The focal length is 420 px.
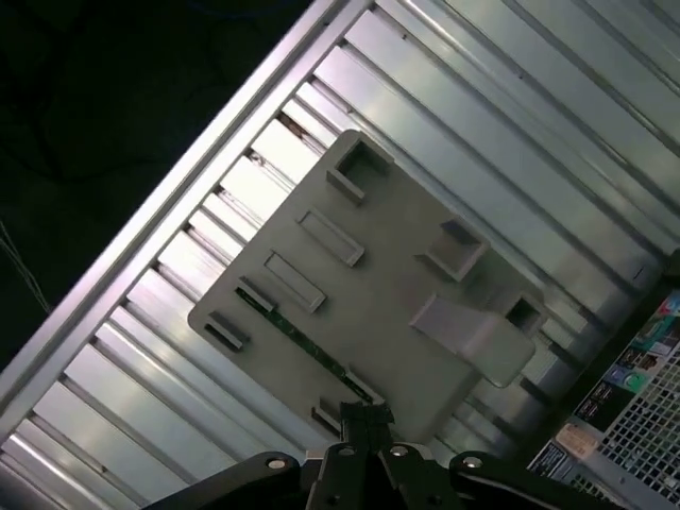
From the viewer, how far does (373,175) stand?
1.118 ft

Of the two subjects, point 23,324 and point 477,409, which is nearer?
point 477,409

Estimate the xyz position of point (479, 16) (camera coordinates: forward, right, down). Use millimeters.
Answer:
(349, 117, -205)

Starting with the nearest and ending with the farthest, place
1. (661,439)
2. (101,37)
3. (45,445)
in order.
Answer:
(661,439), (45,445), (101,37)

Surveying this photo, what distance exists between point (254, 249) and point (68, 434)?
21.6 centimetres

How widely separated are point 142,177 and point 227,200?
918mm

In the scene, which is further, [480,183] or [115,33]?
[115,33]

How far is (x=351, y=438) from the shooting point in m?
0.130

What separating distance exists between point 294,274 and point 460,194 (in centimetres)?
15.3

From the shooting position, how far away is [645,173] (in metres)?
0.355

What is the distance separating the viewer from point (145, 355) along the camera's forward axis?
0.343 m

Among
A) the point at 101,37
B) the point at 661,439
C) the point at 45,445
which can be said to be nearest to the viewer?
the point at 661,439

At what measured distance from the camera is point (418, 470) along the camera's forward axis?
10.4cm

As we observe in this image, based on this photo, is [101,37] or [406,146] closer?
[406,146]

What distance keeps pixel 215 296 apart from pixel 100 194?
38.89 inches

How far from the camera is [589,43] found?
352mm

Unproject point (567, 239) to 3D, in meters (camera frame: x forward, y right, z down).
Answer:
(0.355, 0.194, -0.018)

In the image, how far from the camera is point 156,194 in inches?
13.40

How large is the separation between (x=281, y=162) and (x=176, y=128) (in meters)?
0.923

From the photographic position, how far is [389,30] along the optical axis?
1.137ft

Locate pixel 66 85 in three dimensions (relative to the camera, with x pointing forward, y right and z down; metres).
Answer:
(1.115, -0.734, -0.469)

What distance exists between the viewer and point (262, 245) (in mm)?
337

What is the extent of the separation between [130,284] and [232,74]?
0.959 meters
